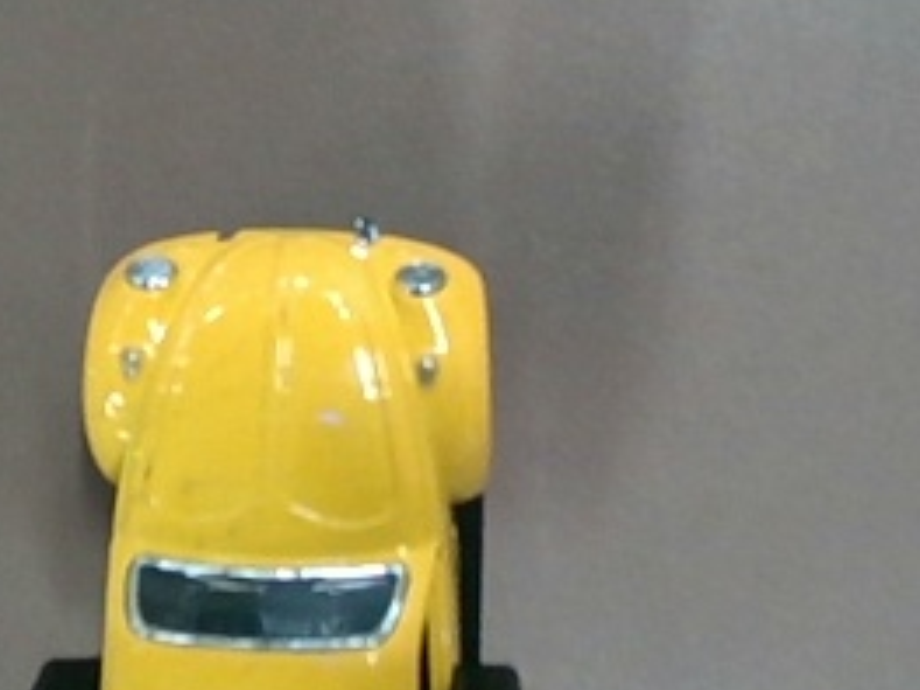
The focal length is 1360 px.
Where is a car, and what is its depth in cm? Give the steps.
Position in the image: (285, 383)
Endpoints: (104, 658), (461, 647)
Size in pixels = √((461 − 104)² + (658 − 647)²) = 357 px
Actual size ≈ 3.9 cm
Depth = focal length × actual size / size in pixels = 1360 × 3.9 / 357 = 14.9 cm
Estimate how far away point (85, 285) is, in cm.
18.1
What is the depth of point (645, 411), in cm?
17.9
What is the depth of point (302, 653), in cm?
14.1
